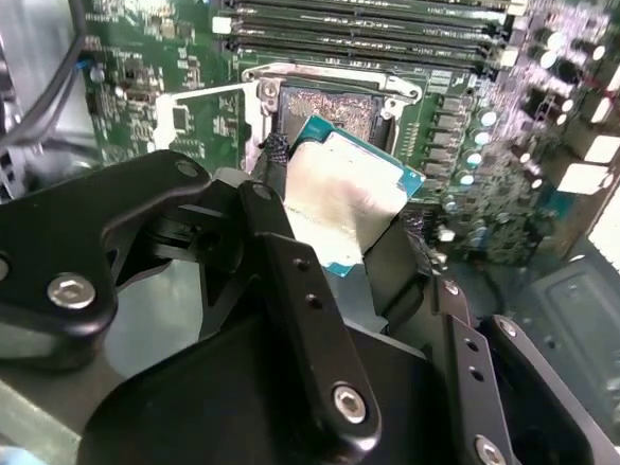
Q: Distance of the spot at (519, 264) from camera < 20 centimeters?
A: no
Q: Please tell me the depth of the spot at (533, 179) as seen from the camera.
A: Close to 0.263 meters.
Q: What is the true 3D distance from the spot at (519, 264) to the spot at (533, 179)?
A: Looks like 0.078 meters.
